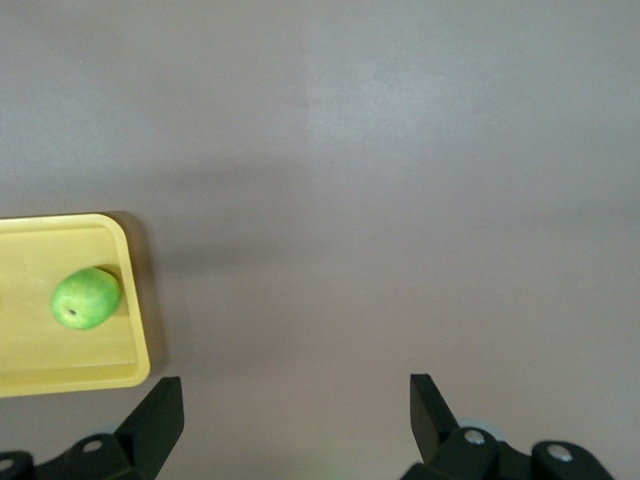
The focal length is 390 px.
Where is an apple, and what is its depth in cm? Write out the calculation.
Pixel: (86, 296)
Endpoints: (65, 278), (106, 319)
Apparent size = √((106 − 65)² + (319 − 278)²) = 58 px
Real size ≈ 7.5 cm
Distance from the camera = focal length × real size ÷ apparent size = 390 × 7.5 ÷ 58 = 50.4 cm
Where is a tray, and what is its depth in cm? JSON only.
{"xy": [60, 371], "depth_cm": 58.6}
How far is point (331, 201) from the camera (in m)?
0.549
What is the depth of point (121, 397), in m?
0.618
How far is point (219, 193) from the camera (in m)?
0.538
